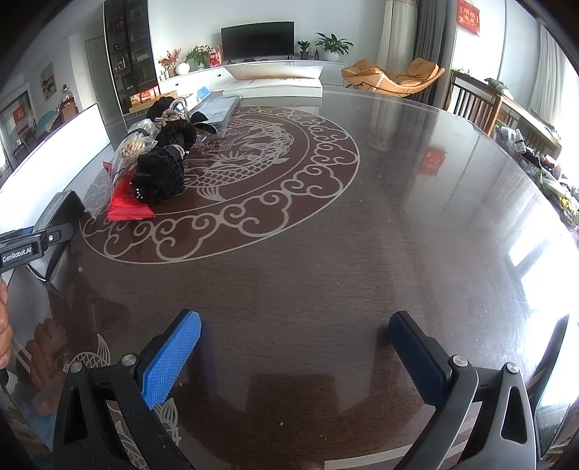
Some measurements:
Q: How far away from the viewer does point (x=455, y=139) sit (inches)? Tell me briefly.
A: In this image, the depth of point (x=455, y=139) is roughly 12.3 inches.
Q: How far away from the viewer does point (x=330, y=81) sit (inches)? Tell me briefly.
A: In this image, the depth of point (x=330, y=81) is roughly 84.5 inches.
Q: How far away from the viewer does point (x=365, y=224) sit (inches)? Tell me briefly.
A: In this image, the depth of point (x=365, y=224) is roughly 6.5 inches.
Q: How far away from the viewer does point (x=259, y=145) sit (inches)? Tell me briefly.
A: In this image, the depth of point (x=259, y=145) is roughly 9.5 inches.
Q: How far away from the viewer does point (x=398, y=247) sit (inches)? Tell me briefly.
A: In this image, the depth of point (x=398, y=247) is roughly 6.0 inches.
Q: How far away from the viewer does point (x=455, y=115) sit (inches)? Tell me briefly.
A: In this image, the depth of point (x=455, y=115) is roughly 17.9 inches.
